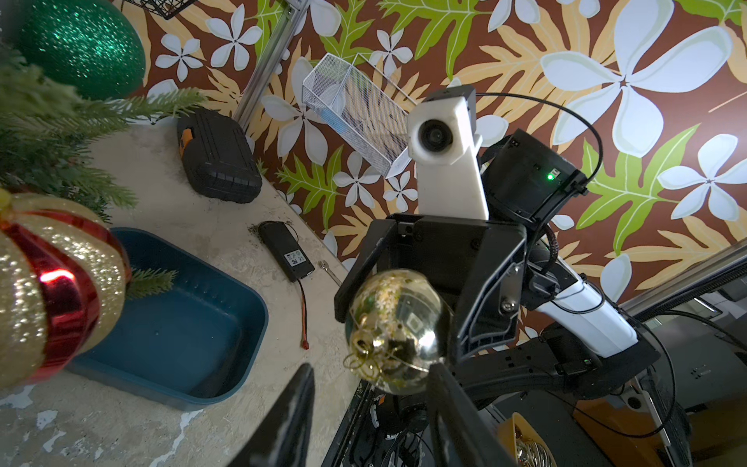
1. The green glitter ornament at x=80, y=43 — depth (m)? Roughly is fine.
0.14 meters, roughly.
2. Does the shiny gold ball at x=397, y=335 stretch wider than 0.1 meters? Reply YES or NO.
NO.
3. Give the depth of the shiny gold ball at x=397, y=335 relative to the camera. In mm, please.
Estimated at 111 millimeters.
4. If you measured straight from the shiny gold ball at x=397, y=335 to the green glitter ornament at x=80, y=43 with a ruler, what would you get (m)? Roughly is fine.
Around 0.22 meters, point to point.
